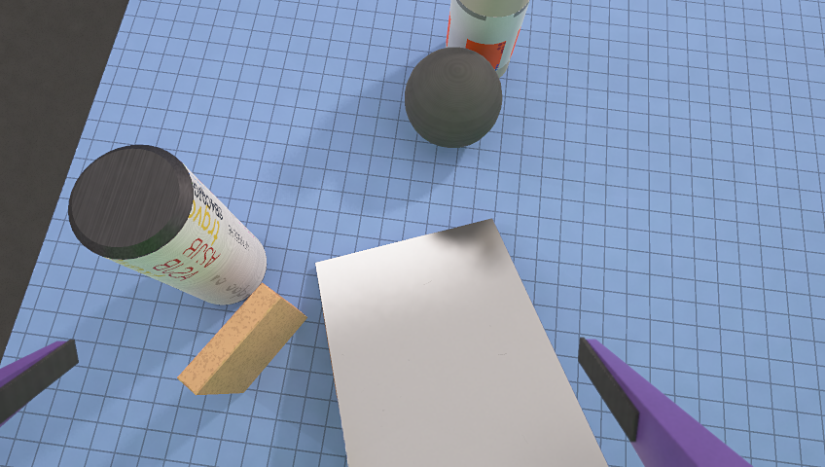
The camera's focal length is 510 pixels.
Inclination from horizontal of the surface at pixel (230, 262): 90°
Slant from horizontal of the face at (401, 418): 22°
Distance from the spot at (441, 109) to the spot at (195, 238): 16.7 cm
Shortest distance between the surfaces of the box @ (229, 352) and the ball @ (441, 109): 14.0 cm
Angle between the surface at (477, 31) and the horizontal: 90°
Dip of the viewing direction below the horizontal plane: 73°
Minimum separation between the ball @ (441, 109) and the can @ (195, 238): 12.8 cm
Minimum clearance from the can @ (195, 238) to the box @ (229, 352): 2.5 cm
